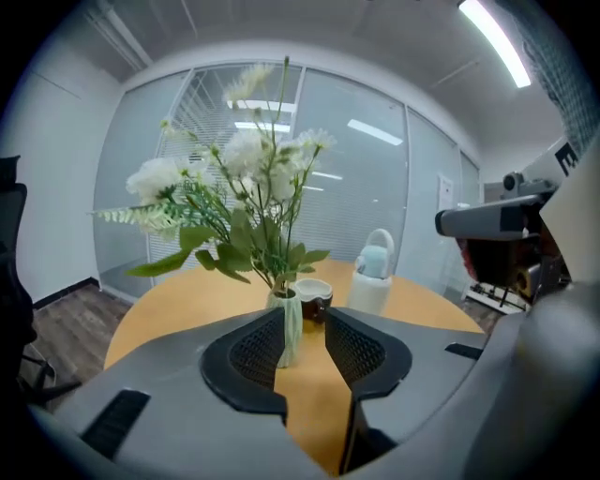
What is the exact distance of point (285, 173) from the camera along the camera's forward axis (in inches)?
4.91

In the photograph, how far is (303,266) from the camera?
17.1cm

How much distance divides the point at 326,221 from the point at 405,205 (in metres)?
0.763

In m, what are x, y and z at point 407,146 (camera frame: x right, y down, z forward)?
(0.984, -0.879, 1.037)

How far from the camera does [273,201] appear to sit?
13.4 cm

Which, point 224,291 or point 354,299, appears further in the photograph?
point 224,291

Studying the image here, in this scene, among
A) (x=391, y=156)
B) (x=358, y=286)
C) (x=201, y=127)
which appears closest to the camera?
(x=358, y=286)

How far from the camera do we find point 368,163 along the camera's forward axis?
99.7 centimetres

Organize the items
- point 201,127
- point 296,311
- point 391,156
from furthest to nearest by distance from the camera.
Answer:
point 391,156, point 201,127, point 296,311

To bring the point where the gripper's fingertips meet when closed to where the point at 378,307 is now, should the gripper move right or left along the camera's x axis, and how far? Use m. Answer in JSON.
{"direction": "right", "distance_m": 0.132}

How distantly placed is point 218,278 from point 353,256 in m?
0.925

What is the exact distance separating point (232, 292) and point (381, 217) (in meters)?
1.133

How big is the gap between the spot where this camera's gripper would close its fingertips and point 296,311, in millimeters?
62

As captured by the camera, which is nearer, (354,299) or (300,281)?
(354,299)

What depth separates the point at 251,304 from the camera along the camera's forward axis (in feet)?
1.032

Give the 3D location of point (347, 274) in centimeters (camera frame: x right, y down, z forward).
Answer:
(19.9, 16.7, 63.1)

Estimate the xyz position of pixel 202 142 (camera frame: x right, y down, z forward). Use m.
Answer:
(-0.743, -0.701, 0.790)

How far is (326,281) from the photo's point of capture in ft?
1.702

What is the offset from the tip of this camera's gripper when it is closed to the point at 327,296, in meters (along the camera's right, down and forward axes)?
(0.043, 0.076, 0.187)

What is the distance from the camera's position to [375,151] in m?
0.993

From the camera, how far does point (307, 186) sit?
948mm

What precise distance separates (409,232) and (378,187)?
0.509 meters

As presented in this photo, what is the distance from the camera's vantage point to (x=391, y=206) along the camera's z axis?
1070mm

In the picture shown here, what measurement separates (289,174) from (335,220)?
0.918 meters

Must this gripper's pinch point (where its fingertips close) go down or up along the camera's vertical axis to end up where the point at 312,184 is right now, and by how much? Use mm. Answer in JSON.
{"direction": "up", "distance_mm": 434}

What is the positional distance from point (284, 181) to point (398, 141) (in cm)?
152.3

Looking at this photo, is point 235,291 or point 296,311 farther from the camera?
point 235,291
